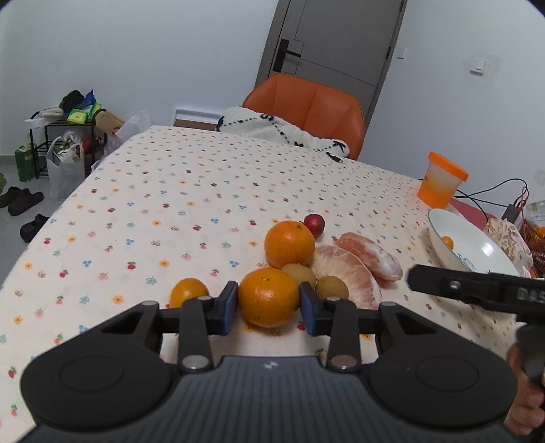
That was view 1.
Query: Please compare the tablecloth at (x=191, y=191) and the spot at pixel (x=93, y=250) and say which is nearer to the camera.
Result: The spot at pixel (x=93, y=250)
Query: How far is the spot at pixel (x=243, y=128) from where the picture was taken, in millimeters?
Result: About 808 millimetres
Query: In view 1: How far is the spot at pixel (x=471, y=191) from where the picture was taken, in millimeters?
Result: About 861 millimetres
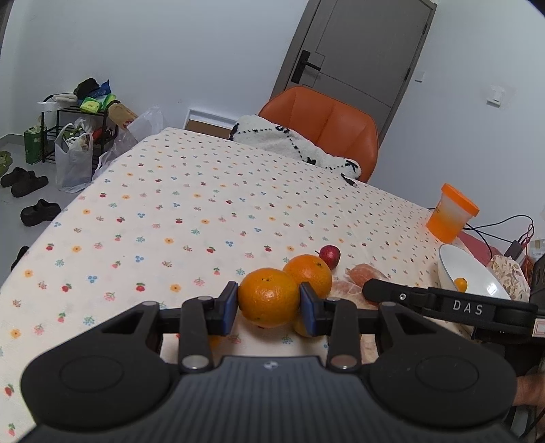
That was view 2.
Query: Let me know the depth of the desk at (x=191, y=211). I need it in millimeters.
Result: About 247 millimetres
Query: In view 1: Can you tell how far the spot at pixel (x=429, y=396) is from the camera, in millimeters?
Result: About 40 millimetres
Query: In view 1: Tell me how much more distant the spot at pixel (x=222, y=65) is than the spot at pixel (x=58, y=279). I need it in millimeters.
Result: About 1213 millimetres
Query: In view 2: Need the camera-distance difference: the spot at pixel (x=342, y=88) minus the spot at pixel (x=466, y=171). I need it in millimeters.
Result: About 529 millimetres
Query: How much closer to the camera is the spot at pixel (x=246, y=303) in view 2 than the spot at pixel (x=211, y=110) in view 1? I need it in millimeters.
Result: 1378 millimetres
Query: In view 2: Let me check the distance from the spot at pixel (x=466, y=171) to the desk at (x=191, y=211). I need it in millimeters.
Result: About 1269 millimetres
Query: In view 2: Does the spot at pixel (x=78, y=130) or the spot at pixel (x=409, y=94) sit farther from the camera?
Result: The spot at pixel (x=409, y=94)
